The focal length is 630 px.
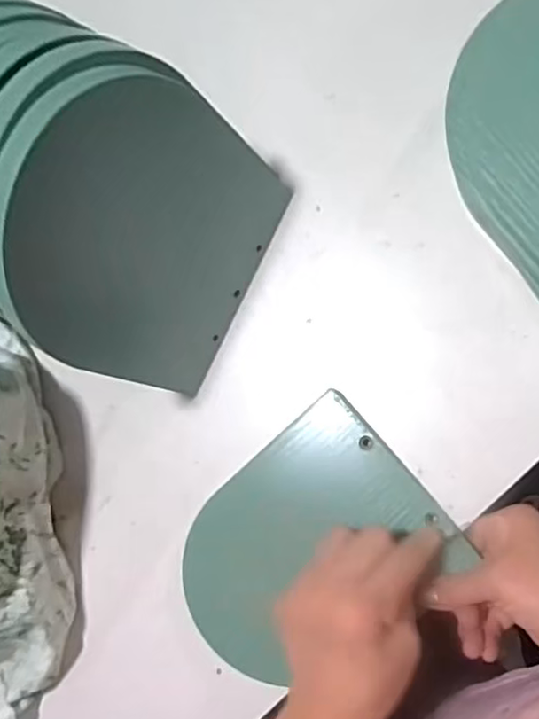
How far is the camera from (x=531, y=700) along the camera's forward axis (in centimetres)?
33.5

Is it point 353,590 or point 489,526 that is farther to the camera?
point 489,526

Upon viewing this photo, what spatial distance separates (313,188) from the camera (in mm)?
426

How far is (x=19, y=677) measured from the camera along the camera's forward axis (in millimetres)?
430

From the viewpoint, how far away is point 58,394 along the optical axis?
0.463 metres

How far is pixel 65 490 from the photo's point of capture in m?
0.455

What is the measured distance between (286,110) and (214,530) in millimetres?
272

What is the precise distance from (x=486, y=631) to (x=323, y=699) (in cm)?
11.0

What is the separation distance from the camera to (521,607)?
0.307 metres

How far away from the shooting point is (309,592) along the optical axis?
0.324 meters

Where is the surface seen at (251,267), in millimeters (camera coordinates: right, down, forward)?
(-7, -54, 429)

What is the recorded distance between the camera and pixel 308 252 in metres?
0.423

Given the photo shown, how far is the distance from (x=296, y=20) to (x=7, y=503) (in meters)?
0.349

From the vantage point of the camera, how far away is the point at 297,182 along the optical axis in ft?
1.407

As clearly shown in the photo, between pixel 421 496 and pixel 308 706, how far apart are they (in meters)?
0.140

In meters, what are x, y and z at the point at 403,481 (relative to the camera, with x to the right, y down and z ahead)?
(0.086, 0.079, 0.380)

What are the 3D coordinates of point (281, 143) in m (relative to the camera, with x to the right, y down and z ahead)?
(0.014, -0.132, 0.433)

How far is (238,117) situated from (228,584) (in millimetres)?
298

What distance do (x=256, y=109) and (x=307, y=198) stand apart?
6.2cm
